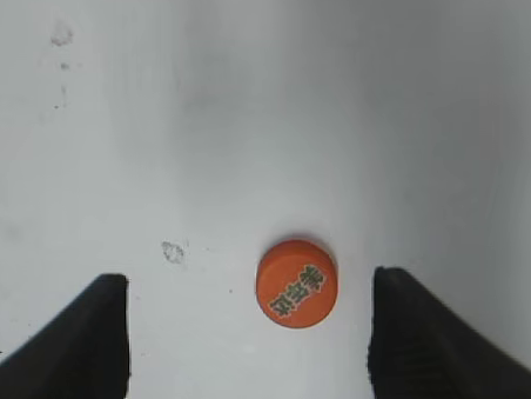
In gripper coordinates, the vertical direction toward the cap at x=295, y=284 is down.
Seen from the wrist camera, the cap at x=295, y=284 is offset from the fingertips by 0.016 m right.
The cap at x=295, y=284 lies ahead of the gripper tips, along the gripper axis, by 0.068 m.
